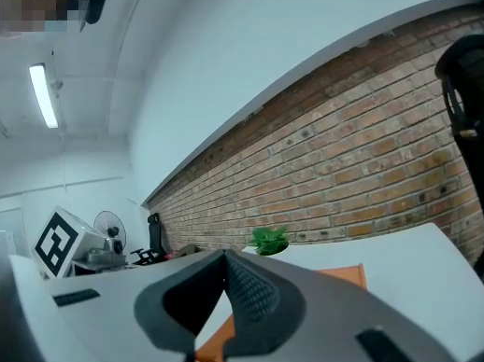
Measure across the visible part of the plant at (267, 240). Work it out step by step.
Physical size: about 12.2 cm
Endpoints: (248, 241), (288, 240)
Size in pixels = sqrt((288 - 248)^2 + (241 - 240)^2) = 40 px
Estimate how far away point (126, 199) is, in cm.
261.3
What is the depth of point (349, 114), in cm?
42.9
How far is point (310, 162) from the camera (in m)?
0.583
